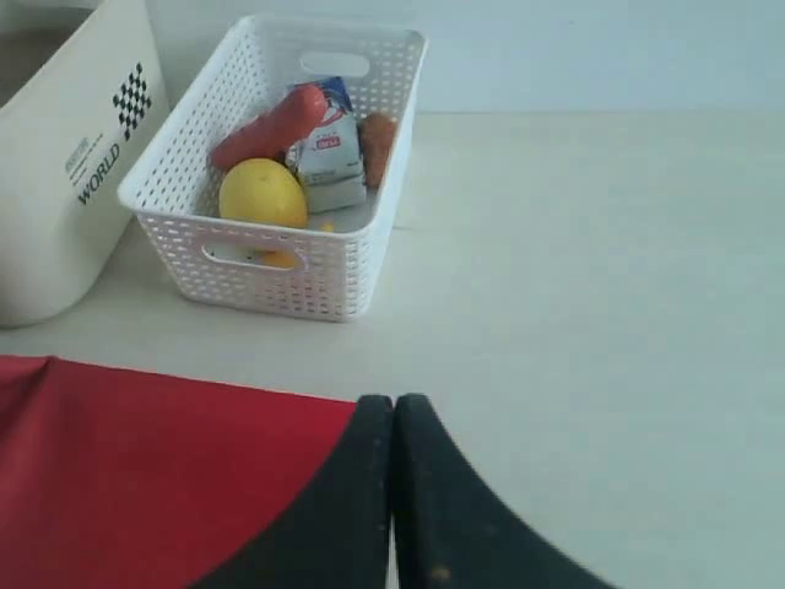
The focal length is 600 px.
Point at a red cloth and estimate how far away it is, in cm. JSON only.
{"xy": [140, 477], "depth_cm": 31.7}
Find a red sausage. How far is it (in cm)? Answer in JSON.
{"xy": [279, 128], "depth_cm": 40.0}
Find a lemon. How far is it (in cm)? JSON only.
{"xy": [260, 190], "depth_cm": 38.3}
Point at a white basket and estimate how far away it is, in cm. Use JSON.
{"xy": [169, 187], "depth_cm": 37.8}
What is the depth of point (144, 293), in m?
0.40
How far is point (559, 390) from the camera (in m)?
0.35
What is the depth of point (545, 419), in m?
0.34
